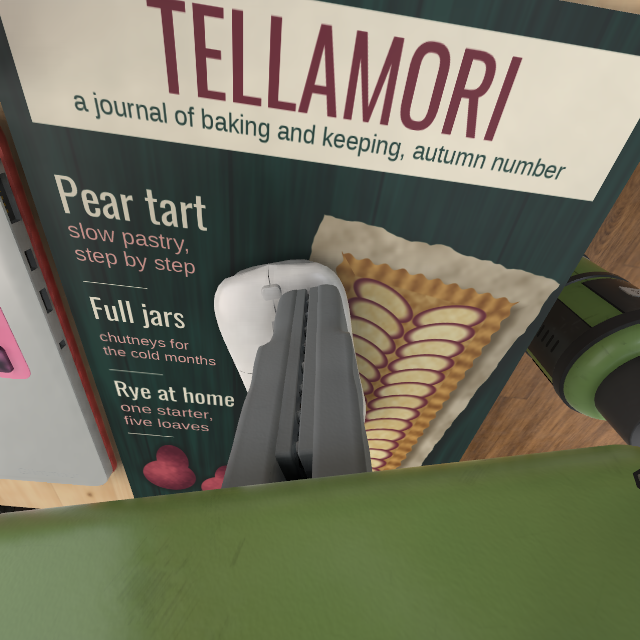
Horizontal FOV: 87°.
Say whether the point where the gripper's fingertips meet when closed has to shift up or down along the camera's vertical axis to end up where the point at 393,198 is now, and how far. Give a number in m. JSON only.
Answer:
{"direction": "up", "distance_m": 0.033}

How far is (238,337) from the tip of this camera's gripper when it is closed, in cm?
3.9

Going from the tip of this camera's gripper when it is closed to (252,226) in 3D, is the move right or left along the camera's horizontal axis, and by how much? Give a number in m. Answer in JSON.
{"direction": "left", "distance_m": 0.025}

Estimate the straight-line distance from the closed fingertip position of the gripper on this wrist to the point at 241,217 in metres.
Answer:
0.042

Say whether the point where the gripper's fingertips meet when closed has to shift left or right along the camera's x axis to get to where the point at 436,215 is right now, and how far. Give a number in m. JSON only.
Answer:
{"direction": "right", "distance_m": 0.048}

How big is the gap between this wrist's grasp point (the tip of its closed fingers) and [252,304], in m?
0.028

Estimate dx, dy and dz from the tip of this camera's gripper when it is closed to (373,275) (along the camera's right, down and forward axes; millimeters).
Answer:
(25, -6, 0)

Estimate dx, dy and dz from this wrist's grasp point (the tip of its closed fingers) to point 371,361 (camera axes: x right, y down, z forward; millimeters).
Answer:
(29, 35, 27)

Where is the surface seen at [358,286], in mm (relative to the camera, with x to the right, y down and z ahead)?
(17, -15, 149)

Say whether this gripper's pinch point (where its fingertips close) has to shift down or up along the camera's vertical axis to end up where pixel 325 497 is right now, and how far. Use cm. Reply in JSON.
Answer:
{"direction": "down", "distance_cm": 3.7}

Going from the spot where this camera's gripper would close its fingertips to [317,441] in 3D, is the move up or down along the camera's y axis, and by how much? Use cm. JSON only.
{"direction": "down", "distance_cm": 3.8}

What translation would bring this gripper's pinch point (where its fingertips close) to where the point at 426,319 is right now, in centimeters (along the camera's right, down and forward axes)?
(5.2, 1.3, 1.2)

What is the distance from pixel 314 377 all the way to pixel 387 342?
0.090 metres

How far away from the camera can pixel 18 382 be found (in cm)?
17.4

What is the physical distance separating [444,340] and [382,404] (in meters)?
0.053

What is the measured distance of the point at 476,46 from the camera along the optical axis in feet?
0.336

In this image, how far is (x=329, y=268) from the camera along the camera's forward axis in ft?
0.443

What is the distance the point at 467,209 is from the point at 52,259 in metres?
0.179

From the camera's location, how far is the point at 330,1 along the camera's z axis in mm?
97

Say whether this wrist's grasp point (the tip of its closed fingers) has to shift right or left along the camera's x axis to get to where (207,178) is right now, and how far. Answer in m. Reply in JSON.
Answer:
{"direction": "left", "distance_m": 0.040}
